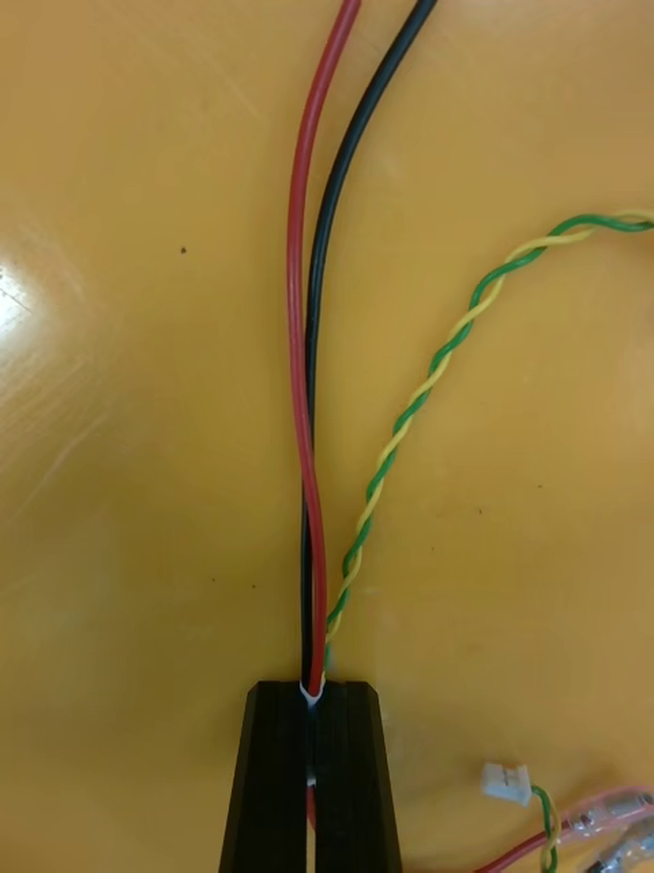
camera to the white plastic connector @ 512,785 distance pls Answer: Approx. 10.5 centimeters.
